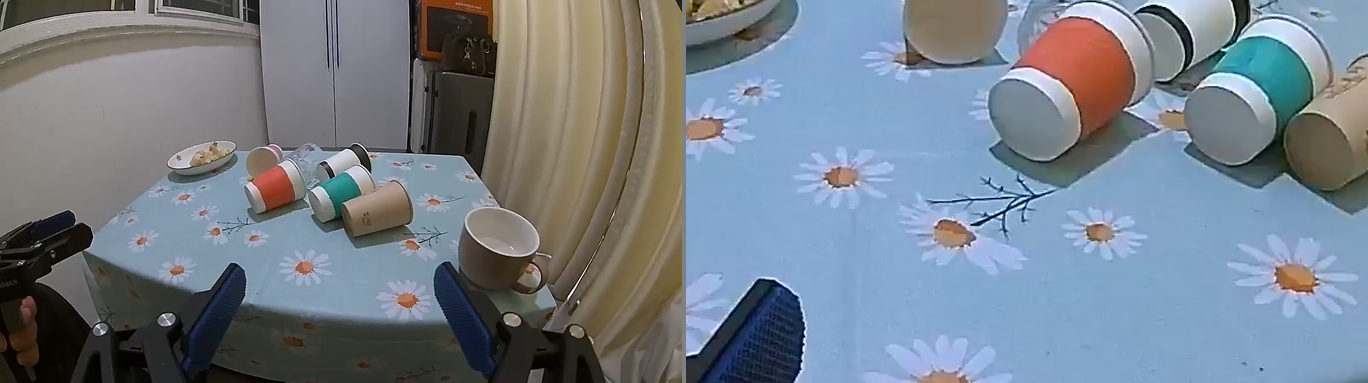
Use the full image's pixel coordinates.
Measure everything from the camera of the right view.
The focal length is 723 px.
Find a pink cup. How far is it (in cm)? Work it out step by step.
Position in the image: (954, 7)
Endpoints: (902, 4), (1008, 14)
Size in the image = √((1008 - 902)² + (14 - 4)²) = 106 px
Physical size ≈ 7.5 cm
Depth = focal length · physical size / size in the image = 723 · 7.5 / 106 = 51.2 cm
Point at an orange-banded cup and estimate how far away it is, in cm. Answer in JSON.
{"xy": [1063, 81], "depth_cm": 39.7}
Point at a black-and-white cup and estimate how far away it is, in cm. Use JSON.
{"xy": [1197, 13], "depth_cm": 51.4}
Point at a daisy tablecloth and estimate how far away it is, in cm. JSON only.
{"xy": [859, 240], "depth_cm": 33.4}
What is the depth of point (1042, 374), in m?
0.279
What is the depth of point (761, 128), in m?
0.404
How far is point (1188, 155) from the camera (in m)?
0.441
